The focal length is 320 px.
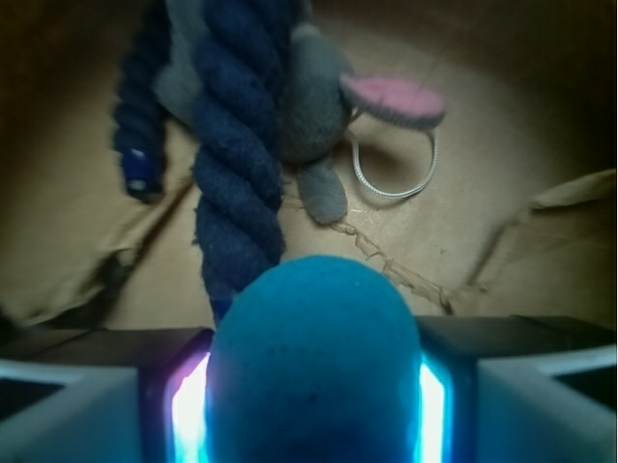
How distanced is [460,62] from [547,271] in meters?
0.078

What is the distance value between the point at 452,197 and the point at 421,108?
41mm

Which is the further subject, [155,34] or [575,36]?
[155,34]

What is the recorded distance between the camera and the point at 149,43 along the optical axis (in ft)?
0.370

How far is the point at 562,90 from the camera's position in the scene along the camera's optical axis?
0.099 meters

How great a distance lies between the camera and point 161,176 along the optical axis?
0.113 meters

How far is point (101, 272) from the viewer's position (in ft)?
0.339

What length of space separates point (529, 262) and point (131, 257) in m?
0.133

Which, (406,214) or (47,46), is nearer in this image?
(406,214)

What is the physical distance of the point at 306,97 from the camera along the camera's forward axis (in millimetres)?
86

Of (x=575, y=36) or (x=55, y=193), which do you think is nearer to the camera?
(x=575, y=36)

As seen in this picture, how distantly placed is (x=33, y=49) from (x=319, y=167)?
141 mm

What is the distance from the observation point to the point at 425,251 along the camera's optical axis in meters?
0.108

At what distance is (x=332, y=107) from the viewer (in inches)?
3.48

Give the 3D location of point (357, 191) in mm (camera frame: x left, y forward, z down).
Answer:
(-23, 113, -16)

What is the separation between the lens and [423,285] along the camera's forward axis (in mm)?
106

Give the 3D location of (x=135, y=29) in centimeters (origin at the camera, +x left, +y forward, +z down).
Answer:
(7.0, 13.4, -9.2)

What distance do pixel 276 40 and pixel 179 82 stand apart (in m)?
0.033

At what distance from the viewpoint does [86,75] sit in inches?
5.24

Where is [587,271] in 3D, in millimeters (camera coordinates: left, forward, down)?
(-94, 94, 11)
